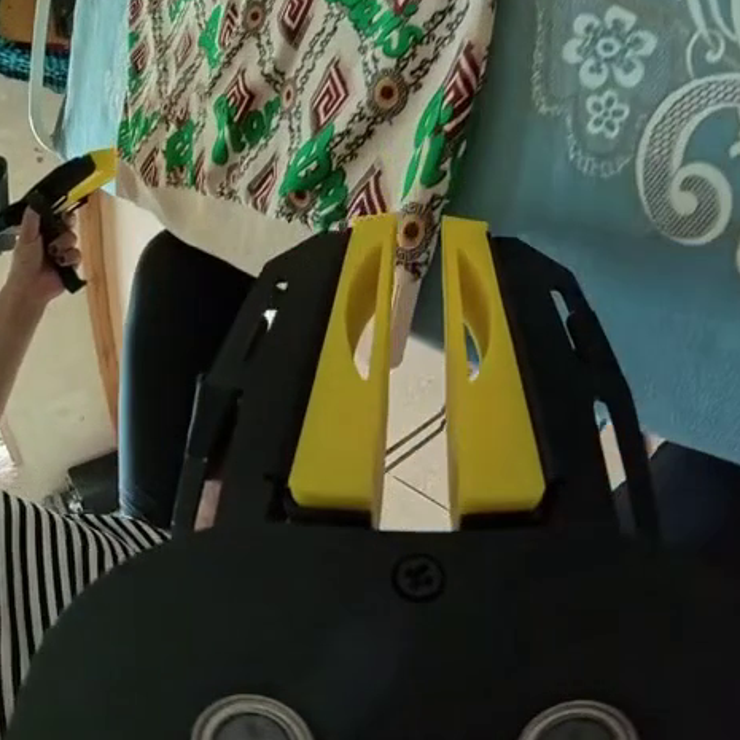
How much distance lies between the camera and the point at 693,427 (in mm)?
170

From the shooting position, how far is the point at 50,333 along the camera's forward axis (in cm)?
297.8

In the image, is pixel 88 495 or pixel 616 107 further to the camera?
pixel 88 495

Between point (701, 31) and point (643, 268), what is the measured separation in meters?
0.10

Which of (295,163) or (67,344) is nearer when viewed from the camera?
(295,163)

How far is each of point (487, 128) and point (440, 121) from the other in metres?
0.03

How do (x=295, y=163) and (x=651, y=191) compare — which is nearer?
(x=651, y=191)

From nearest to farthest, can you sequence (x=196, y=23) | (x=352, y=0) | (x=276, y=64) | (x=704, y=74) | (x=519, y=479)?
(x=519, y=479) → (x=704, y=74) → (x=352, y=0) → (x=276, y=64) → (x=196, y=23)

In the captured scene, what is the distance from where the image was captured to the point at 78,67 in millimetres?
745

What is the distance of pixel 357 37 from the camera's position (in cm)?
21.7

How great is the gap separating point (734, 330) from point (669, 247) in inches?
1.76

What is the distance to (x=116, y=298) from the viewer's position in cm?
308.1

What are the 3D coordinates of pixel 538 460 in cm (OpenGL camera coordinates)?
(2.6, -1.5, -6.9)

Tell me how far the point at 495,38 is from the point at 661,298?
0.15 meters

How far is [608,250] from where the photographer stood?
172mm

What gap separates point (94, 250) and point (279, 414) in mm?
3632

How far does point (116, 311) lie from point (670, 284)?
3.64 metres

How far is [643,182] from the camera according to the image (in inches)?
5.94

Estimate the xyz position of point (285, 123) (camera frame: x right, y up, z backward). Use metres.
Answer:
(-0.065, 0.171, -0.284)

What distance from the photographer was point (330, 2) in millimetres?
223

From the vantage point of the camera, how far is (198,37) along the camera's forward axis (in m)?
0.35

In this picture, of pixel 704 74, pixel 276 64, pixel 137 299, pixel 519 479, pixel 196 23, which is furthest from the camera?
pixel 137 299

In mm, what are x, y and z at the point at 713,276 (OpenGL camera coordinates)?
(137, 29, -144)
